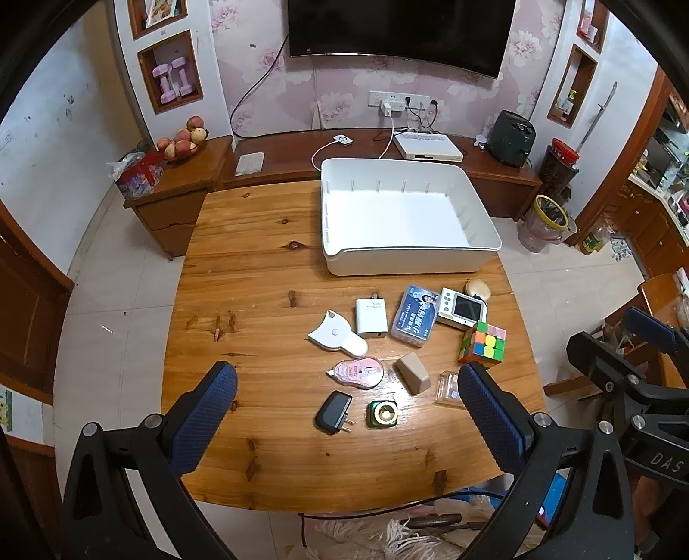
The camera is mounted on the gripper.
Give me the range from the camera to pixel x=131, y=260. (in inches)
About 48.0 inches from the camera.
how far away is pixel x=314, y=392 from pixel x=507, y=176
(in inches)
55.4 inches or so.
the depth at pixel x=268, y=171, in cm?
It's roughly 103.8 centimeters from the lens.
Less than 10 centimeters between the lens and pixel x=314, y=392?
no
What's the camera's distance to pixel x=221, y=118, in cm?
Approximately 97.2 centimeters.
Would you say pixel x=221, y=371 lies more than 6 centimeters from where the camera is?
yes
